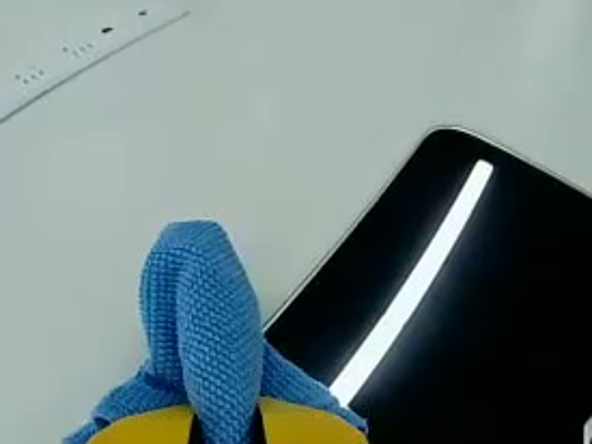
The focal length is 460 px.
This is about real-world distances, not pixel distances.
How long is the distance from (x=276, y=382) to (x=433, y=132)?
0.500 feet

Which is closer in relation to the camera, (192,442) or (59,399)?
(192,442)

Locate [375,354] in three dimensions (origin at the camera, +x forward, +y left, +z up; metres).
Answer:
(0.146, -0.028, -0.044)

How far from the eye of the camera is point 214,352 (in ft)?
0.359

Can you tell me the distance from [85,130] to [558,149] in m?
0.266

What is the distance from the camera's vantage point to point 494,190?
0.197 m

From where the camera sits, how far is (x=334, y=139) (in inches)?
8.79

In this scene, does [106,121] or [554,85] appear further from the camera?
[554,85]

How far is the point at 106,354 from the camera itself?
0.146 m

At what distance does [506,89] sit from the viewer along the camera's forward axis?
0.262 m

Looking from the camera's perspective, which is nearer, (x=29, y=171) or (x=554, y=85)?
(x=29, y=171)

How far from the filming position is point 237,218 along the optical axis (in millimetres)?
189

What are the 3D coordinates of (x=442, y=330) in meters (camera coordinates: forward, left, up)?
(0.152, -0.053, -0.038)

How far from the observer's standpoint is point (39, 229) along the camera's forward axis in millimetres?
180

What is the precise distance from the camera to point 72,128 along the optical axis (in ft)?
0.744

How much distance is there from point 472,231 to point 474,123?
84 mm

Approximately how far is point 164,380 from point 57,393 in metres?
0.053
